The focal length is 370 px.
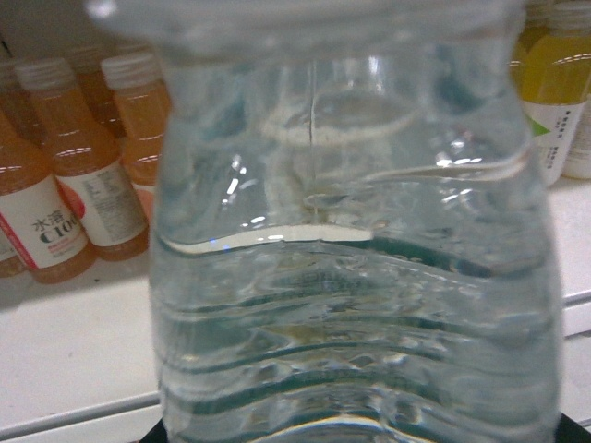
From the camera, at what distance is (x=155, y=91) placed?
276 millimetres

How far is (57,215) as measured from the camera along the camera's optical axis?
0.343m

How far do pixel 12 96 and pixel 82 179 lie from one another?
0.087 m

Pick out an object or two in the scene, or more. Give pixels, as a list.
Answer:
- water [355,240]

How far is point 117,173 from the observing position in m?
0.349

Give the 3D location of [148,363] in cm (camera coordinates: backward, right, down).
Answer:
(-28.1, -11.9, 10.3)

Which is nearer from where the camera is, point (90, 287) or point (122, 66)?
point (122, 66)

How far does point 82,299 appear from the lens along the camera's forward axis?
0.346m

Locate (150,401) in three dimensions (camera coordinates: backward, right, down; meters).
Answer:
(-0.258, -0.108, 0.122)

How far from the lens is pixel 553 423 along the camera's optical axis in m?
0.077

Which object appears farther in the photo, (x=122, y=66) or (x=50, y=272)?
(x=50, y=272)

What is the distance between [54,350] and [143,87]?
8.91 inches

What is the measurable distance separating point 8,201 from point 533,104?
499mm

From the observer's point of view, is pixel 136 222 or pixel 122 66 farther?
pixel 136 222

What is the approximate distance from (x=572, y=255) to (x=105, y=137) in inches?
17.44

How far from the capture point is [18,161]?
0.310 meters

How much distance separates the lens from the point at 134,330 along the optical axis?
12.16 inches

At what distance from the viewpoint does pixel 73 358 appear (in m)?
0.292
